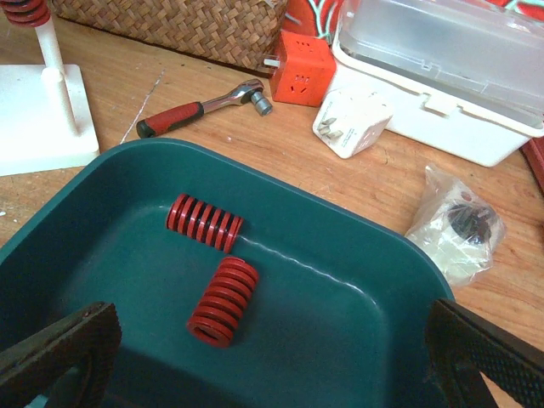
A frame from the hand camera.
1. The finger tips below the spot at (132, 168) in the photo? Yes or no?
Yes.
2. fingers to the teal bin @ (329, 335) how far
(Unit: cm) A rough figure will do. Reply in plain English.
About 16 centimetres.
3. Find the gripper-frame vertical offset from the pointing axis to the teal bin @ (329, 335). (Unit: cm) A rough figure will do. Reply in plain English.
For the arm to point straight at the teal bin @ (329, 335), its up/down shift in the end effector's frame is 12 centimetres down.
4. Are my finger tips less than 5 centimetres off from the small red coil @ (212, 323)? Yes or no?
no
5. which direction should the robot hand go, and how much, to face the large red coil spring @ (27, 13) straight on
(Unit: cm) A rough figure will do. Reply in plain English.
18 centimetres left and 9 centimetres up, roughly.
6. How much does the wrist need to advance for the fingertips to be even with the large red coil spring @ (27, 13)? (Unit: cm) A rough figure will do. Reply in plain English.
Roughly 20 centimetres.
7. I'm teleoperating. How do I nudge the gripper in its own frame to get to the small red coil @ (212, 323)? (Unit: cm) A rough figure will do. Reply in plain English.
Shift 4 centimetres left, 8 centimetres down and 7 centimetres forward.
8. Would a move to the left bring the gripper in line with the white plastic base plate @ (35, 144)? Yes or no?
yes
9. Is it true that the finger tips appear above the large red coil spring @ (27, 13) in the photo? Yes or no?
No.
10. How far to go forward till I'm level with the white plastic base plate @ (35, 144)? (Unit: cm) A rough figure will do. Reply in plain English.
17 centimetres from the fingertips.
